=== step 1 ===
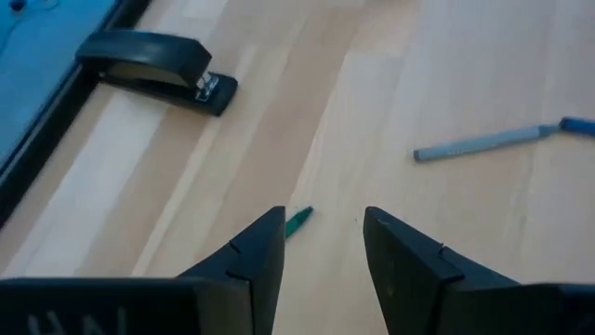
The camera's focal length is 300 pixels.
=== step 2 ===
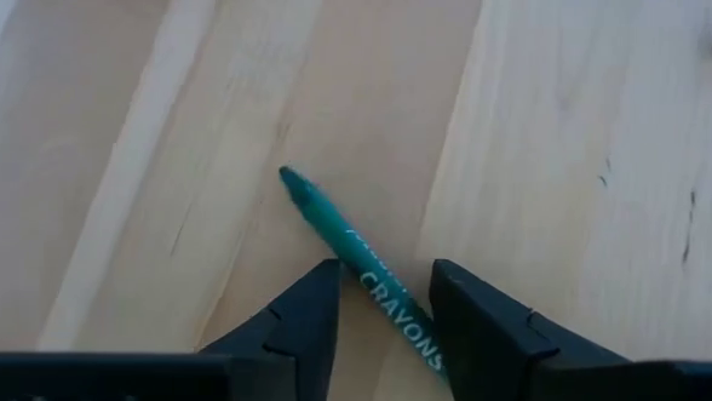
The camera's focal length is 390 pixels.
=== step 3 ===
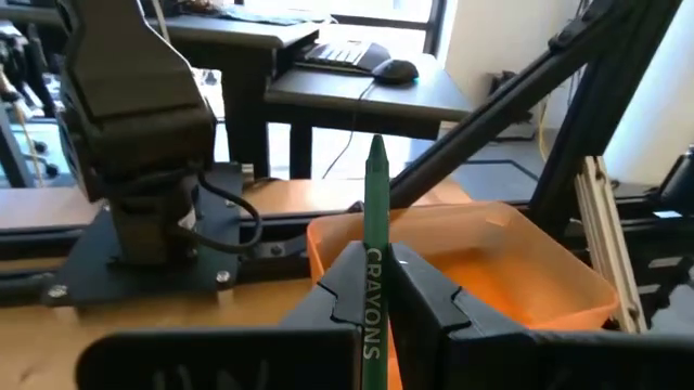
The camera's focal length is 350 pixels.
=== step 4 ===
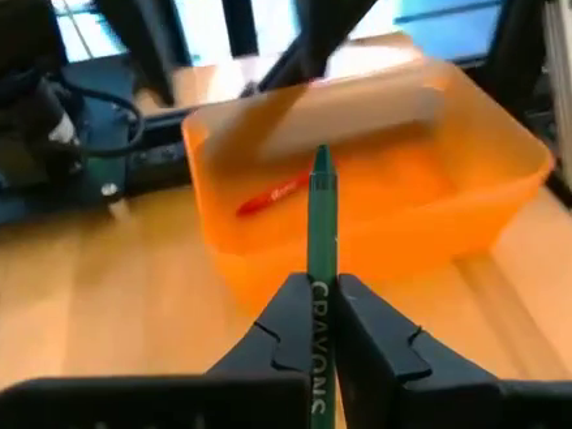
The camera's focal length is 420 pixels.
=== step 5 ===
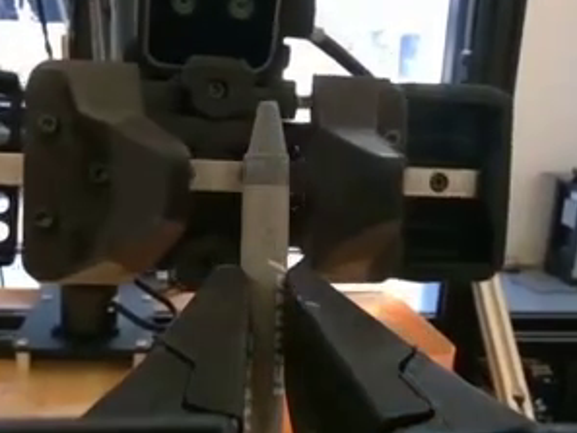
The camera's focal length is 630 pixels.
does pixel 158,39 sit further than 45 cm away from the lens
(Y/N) N
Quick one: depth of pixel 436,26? The camera is 336.5 cm from pixel 436,26.
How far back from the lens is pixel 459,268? 21.2 cm.
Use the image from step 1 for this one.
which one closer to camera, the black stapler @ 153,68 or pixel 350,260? Looks like pixel 350,260.
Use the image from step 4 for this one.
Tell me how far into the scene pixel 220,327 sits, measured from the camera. 24.2 cm.
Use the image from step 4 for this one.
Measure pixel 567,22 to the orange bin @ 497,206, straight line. Close to 14.6 cm.
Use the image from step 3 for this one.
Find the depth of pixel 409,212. Its depth is about 28.7 cm.
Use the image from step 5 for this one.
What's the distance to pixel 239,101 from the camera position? Pixel 239,101 sits about 20.4 cm away.
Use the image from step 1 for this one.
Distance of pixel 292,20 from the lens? About 27.7 cm.
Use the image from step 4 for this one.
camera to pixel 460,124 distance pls 28.6 cm.
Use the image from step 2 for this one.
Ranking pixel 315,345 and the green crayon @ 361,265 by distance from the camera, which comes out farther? The green crayon @ 361,265 lies farther out.
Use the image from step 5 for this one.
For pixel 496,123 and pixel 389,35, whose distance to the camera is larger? It's pixel 389,35.
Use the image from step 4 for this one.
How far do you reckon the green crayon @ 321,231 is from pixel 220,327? Approximately 15.8 cm.
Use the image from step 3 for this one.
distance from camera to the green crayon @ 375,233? Its depth is about 10.1 cm.
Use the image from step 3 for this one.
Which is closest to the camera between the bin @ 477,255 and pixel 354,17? The bin @ 477,255.
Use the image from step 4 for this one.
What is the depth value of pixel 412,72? It's about 29.4 cm away.
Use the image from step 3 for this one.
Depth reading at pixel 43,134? Approximately 198.4 cm.
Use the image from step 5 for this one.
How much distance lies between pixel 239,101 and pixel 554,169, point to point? About 348.5 cm apart.
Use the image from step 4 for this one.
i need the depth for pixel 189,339 The depth is 24.0 cm.
